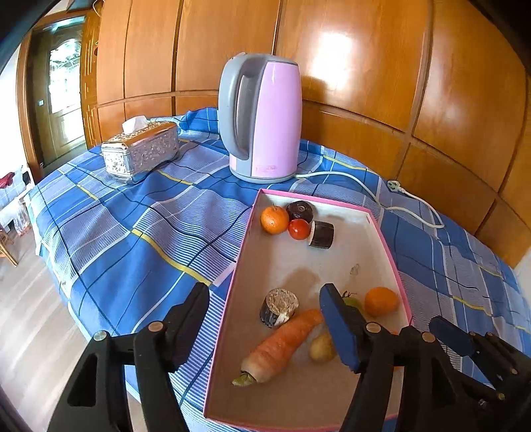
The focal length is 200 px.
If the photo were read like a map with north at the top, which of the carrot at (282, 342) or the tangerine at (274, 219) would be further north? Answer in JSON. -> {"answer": "the tangerine"}
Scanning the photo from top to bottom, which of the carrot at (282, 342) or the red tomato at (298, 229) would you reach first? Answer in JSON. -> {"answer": "the red tomato"}
